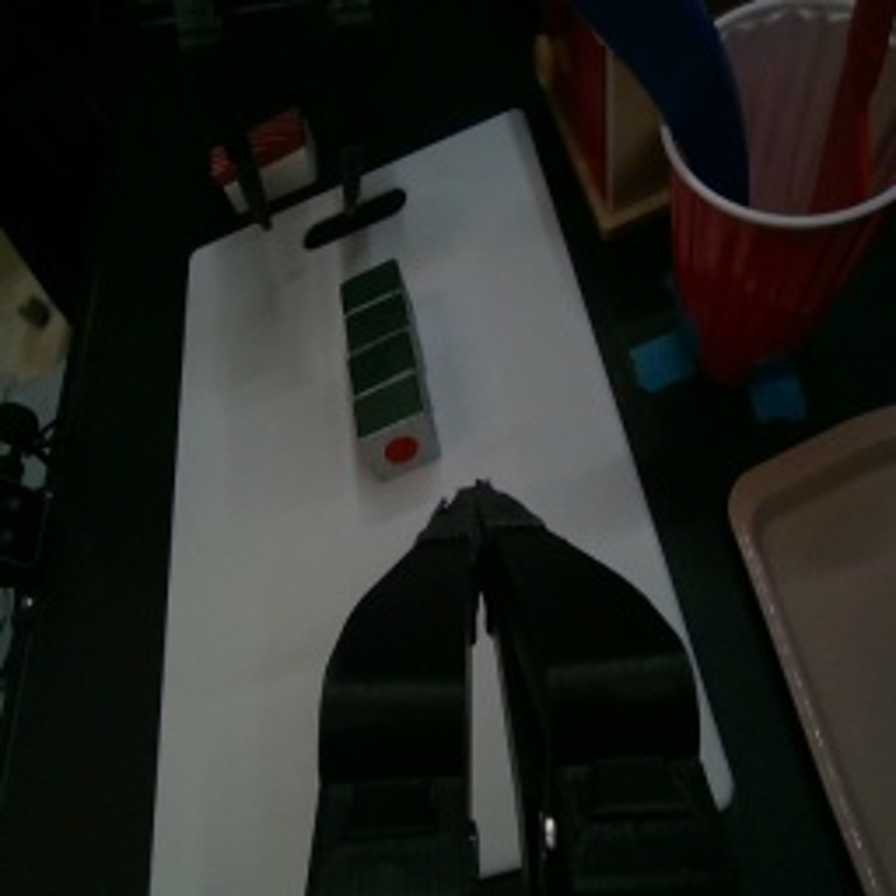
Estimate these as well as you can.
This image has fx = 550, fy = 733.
<question>Set the gripper width for the sushi roll near column 383, row 369: how wide is it? Measure in metres.</question>
<answer>0.038 metres</answer>
